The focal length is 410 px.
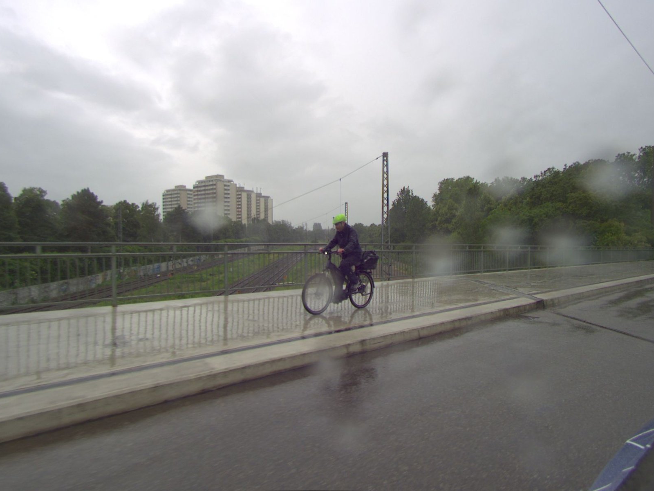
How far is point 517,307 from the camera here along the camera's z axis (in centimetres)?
896

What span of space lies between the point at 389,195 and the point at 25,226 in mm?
72409

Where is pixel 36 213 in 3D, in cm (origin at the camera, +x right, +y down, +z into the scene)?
(-5337, -560, 7298)

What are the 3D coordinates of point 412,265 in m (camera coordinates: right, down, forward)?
(2.96, 0.65, 14.13)

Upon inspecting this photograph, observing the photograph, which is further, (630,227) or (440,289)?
(630,227)

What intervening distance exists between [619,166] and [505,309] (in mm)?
84184

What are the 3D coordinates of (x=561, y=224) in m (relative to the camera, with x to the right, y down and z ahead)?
(26.03, -2.30, 45.98)

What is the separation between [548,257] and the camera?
22084mm

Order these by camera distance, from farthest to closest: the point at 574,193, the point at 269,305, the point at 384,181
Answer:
1. the point at 574,193
2. the point at 384,181
3. the point at 269,305

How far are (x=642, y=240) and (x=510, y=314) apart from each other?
1596 inches

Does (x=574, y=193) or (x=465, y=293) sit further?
(x=574, y=193)

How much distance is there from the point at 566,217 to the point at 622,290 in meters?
37.1

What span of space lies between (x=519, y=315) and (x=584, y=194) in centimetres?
4622

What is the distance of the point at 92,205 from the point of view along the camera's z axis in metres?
73.7

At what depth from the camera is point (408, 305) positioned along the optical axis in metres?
8.41

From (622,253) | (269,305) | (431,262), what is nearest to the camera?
(269,305)

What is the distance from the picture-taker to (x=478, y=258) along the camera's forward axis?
56.2ft

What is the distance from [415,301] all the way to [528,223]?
44.1m

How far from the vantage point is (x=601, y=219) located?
43.2m

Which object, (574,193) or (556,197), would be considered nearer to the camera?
(574,193)

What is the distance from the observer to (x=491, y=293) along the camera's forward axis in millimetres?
10494

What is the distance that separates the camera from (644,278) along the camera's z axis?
16.7 metres

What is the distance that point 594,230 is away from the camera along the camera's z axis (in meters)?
42.2
